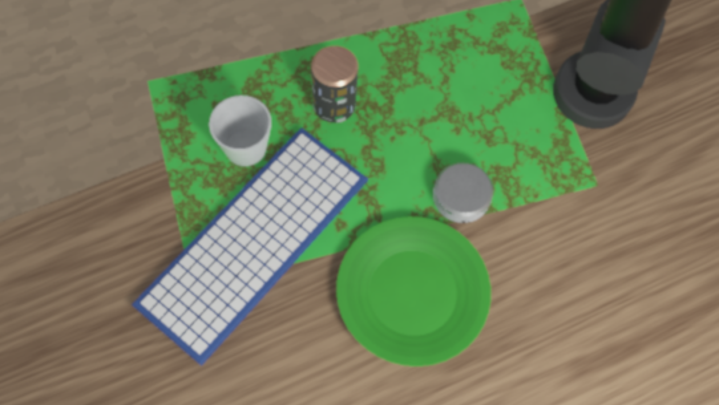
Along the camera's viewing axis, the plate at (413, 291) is 1.21 m out.
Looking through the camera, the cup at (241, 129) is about 1.29 m away.
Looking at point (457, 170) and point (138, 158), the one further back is point (138, 158).
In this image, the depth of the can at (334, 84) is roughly 1.20 m.
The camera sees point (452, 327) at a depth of 1.19 m.
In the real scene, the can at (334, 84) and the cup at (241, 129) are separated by 0.18 m, point to point.
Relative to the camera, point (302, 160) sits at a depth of 1.26 m.
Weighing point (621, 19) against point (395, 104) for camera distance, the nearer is point (621, 19).
